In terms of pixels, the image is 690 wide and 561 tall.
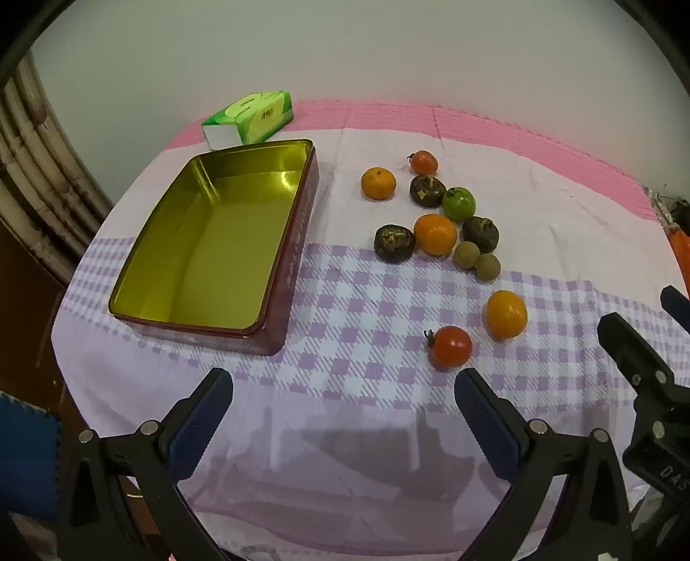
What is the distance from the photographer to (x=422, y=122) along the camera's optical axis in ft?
1.243

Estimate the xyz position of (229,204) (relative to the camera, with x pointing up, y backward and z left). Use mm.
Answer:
(110, -295, 140)

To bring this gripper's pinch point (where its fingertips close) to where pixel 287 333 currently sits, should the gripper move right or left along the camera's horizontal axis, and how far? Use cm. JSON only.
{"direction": "left", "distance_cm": 4.5}

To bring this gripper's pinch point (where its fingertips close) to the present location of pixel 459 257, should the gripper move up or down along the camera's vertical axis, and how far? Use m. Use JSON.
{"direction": "up", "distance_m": 0.067}

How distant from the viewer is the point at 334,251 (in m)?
0.247

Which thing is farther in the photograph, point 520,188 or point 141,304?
point 520,188

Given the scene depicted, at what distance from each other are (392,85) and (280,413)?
1.830 feet

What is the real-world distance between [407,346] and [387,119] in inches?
15.37

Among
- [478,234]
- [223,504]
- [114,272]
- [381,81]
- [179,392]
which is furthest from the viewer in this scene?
[381,81]

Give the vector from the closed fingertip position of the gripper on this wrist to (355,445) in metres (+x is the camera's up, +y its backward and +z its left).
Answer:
(-0.072, -0.035, -0.009)

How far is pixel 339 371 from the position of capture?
0.193 m

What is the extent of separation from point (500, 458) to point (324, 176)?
32.4 centimetres

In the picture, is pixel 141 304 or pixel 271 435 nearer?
pixel 271 435

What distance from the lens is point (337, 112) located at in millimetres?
411

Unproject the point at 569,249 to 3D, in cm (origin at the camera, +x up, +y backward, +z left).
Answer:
(5.3, -23.3, -27.6)

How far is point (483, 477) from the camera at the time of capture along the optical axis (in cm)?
14.2

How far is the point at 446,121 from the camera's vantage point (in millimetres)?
381

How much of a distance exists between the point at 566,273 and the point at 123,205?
67.9cm

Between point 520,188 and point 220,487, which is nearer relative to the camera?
point 220,487

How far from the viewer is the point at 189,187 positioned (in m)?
0.294

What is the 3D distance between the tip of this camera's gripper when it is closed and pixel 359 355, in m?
0.070

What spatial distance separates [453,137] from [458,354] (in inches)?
14.12

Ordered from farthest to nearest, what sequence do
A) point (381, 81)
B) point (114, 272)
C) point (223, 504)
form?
point (381, 81)
point (114, 272)
point (223, 504)

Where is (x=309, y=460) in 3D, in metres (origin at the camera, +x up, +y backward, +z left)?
(-0.118, -0.161, 0.024)

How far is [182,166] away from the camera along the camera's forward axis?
37.0cm

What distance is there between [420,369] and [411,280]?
0.255 ft

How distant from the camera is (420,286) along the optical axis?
22.3cm
